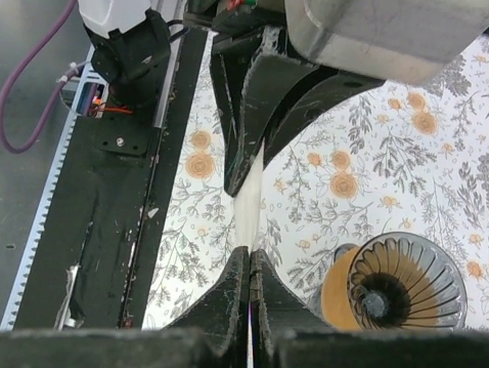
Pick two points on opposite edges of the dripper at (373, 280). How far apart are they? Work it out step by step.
True size: about 12.6 cm
Edges: (324, 281), (462, 279)
Apparent size = sqrt((462 - 324)^2 + (281 - 279)^2) = 138 px
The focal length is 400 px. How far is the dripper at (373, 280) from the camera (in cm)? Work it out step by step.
Depth = focal length * true size / apparent size = 400 * 12.6 / 138 = 36.5 cm
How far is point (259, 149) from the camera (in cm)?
20.6
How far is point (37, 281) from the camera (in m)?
0.466
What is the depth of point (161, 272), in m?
0.492
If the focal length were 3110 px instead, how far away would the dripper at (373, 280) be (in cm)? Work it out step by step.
Depth = focal length * true size / apparent size = 3110 * 12.6 / 138 = 284.0 cm
